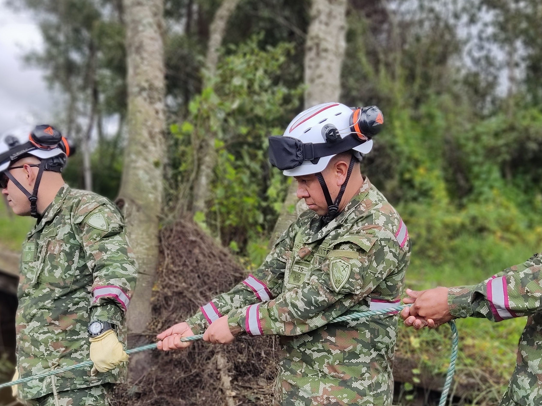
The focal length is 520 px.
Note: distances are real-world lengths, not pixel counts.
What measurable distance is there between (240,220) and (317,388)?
8.31 ft

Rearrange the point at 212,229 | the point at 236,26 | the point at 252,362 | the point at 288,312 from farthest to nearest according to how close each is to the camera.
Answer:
the point at 236,26, the point at 212,229, the point at 252,362, the point at 288,312

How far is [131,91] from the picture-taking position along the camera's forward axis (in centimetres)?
470

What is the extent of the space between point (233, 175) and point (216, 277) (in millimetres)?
975

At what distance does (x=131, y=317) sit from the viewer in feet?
11.9

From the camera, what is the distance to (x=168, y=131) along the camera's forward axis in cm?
487

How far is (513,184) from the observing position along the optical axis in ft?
28.7

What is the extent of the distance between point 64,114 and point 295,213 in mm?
9379

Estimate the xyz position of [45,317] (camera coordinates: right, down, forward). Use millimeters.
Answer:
(-1081, 550, 2531)

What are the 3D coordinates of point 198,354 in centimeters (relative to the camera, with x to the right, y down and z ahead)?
(-46, 97, 332)

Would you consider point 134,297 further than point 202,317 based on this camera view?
Yes

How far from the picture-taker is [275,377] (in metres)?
3.10

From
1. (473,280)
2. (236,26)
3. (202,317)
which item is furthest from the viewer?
(236,26)

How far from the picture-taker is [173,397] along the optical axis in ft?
10.5

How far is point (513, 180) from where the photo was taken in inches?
345

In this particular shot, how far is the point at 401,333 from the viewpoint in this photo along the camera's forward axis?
3823 mm

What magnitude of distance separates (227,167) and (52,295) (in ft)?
6.58

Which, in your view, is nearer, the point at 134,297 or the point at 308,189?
the point at 308,189

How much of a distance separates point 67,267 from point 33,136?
0.70 meters

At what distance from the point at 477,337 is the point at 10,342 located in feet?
26.3

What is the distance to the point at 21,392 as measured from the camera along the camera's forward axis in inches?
99.0

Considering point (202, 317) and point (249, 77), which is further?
point (249, 77)

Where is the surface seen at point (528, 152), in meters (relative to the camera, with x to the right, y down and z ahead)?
(4.31, -0.84, 8.51)
